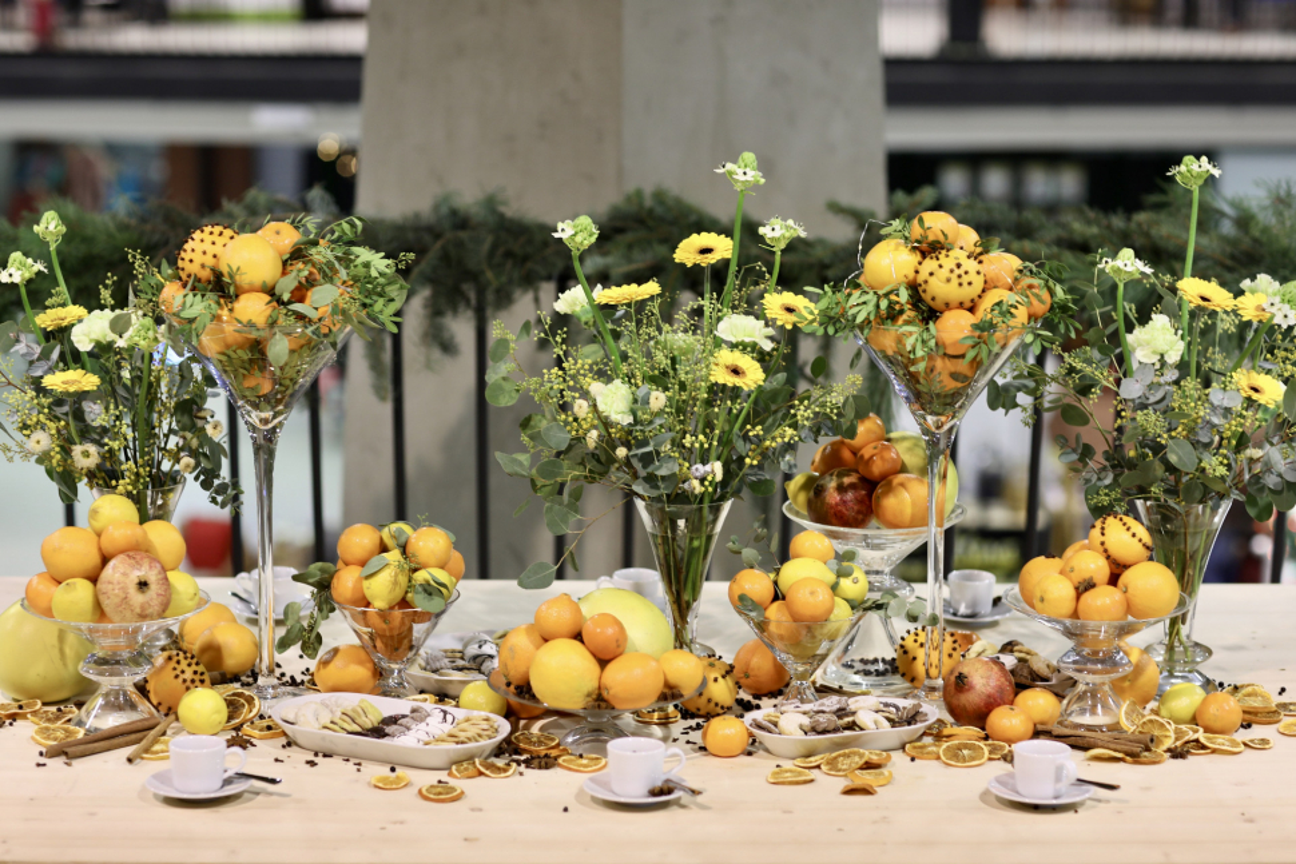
<question>Measure how far the clear glass bowl seen at (1093, 661) and the tall glass vase seen at (1189, 568) are from each other.</question>
<answer>0.24 meters</answer>
<question>What is the direct line distance between the spot at (1239, 452) and the white serving plate seen at (388, 747)?</question>
<answer>1.22 meters</answer>
<question>What depth would a depth sensor at the camera report for the martini glass vase seen at (265, 411)?</question>
<answer>2.63 meters</answer>
<question>depth of the cinnamon stick seen at (104, 735)</question>
<answer>2.51 meters</answer>
<question>What's the range from the camera to the flower arrangement seen at (667, 382)?</question>
<answer>2.65 meters</answer>
<question>How far into the scene is the clear glass bowl seen at (1093, 661), counting from the camera?</question>
<answer>2.57 meters</answer>
<question>what is distance between the flower arrangement seen at (667, 382) and the martini glass vase seen at (265, 411)</question>
<answer>0.55 meters</answer>
<question>Say whether the tall glass vase seen at (1189, 568) is located less than 5 meters from the camera that shot this.</question>
<answer>yep</answer>
